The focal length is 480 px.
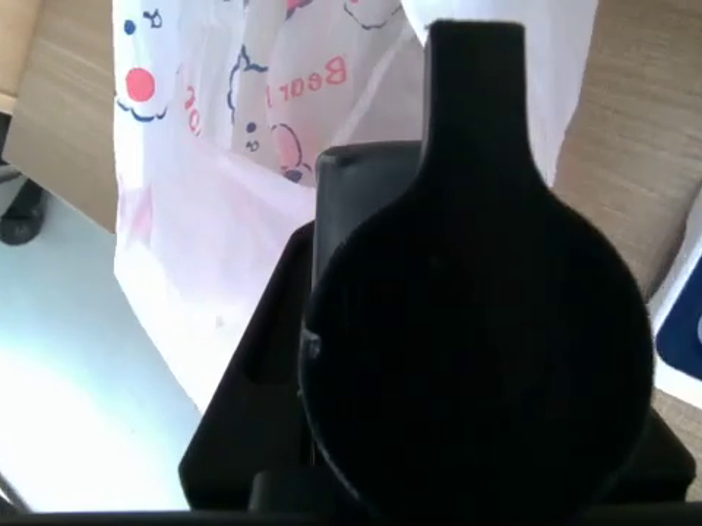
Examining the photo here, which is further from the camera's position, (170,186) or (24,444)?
(24,444)

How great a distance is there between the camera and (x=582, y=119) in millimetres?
262

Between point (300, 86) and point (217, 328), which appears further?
point (300, 86)

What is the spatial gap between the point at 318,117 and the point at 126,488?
1.49 meters

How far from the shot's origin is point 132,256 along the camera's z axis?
203 millimetres

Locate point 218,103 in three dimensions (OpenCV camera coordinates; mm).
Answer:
(-67, -81, 242)

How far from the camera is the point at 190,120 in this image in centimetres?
22.4

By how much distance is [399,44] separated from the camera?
0.31 m

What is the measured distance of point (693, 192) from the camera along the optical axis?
237mm

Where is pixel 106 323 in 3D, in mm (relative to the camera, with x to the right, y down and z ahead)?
(-756, 187, 1492)

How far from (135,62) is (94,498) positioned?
5.476ft

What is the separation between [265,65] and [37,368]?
5.752 ft

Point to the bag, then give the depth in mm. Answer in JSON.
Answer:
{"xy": [242, 101], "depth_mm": 259}

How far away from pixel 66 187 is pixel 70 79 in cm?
10.2

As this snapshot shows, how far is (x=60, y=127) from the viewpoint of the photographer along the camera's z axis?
1.491 feet

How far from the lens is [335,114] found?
12.70 inches

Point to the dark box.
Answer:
[351,184]

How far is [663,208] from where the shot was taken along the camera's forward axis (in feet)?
0.79

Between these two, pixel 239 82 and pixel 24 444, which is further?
pixel 24 444
